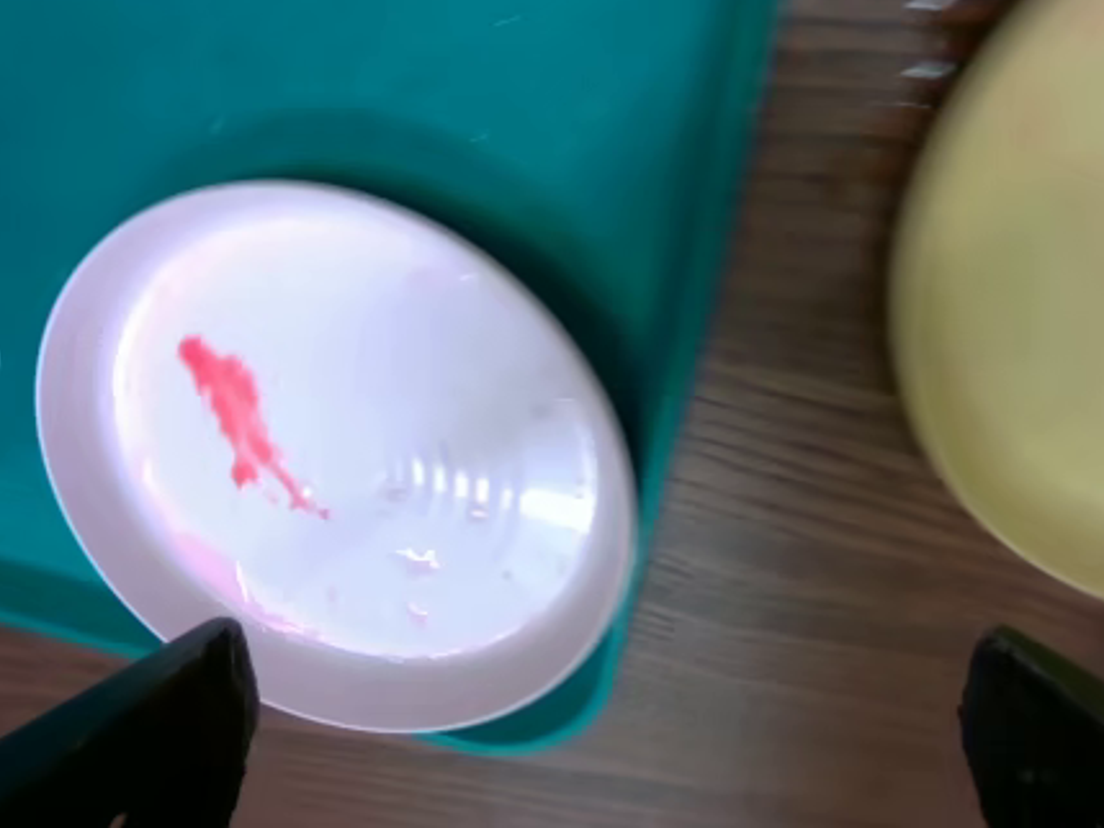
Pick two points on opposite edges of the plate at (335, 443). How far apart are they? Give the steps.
True span ≈ 18.5 cm
Opposite edges: (67, 284), (607, 623)
Span in pixels = √((607 − 67)² + (623 − 284)²) = 638 px
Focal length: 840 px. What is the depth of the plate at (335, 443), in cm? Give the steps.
Depth = focal length × true span ÷ span in pixels = 840 × 18.5 ÷ 638 = 24.4 cm
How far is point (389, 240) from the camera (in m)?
0.23
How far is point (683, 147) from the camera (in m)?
0.22
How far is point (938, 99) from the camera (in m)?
0.20
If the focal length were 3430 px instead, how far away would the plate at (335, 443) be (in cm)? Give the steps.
Depth = focal length × true span ÷ span in pixels = 3430 × 18.5 ÷ 638 = 99.5 cm
